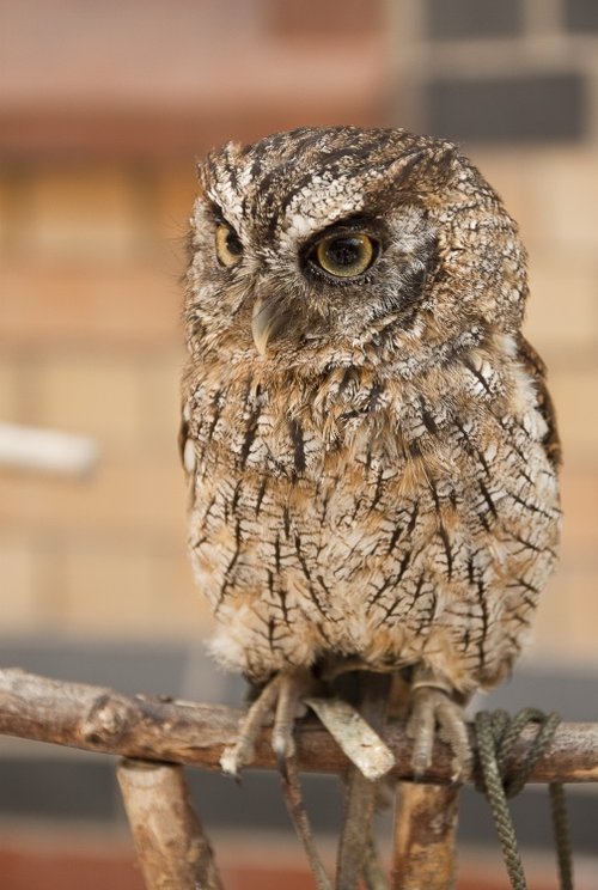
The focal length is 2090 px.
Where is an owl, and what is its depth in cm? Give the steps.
Position in the image: (362, 424)
Edges: (339, 127), (415, 768)
Size in the image = √((415 − 339)² + (768 − 127)²) = 645 px
True size ≈ 19.0 cm
Depth = focal length × true size / size in the image = 2090 × 19.0 / 645 = 61.6 cm
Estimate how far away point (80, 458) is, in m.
0.70
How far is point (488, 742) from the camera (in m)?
0.62
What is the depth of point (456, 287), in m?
0.60
